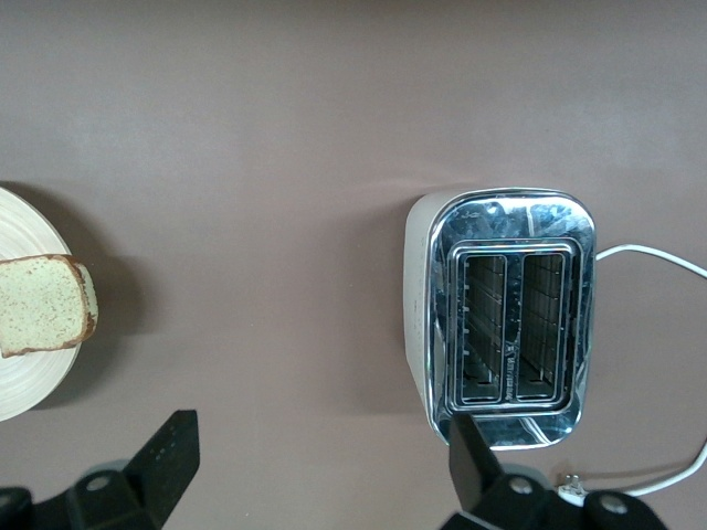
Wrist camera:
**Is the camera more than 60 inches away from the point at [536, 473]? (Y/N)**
N.

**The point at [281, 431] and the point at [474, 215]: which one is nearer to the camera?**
The point at [474, 215].

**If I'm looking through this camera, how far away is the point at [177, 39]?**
Roughly 19.7 inches.

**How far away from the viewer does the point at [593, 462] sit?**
Roughly 24.1 inches.

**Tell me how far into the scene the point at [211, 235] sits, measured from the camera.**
Roughly 21.4 inches.

